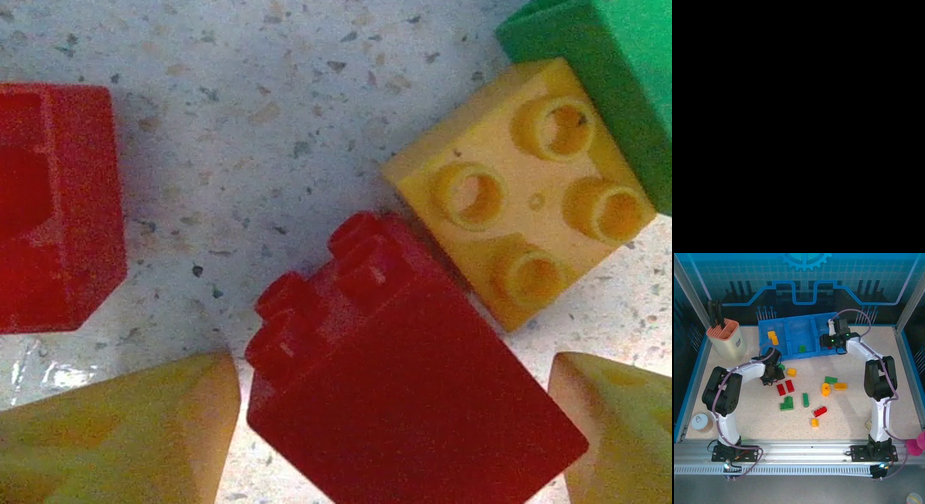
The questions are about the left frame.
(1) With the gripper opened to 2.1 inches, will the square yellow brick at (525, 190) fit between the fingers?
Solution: yes
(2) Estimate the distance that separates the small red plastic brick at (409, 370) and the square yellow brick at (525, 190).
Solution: 1.2 inches
